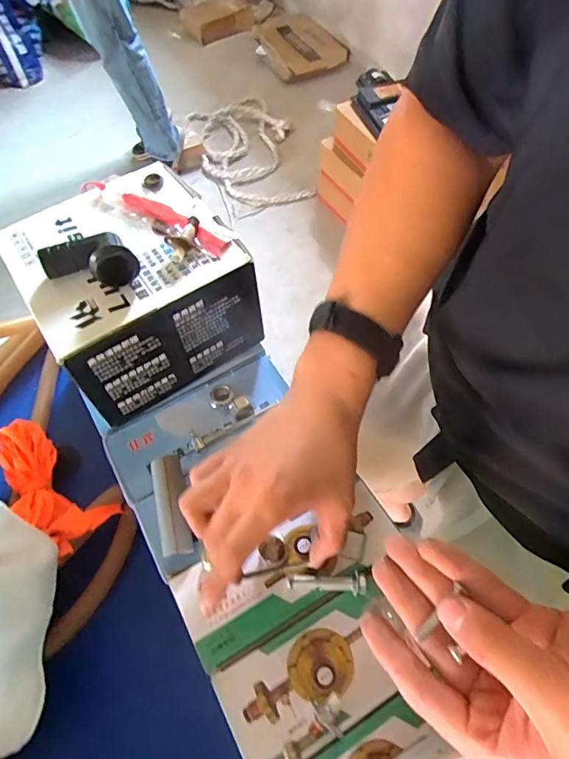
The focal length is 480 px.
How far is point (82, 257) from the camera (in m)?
0.369
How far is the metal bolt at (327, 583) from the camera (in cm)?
36.7
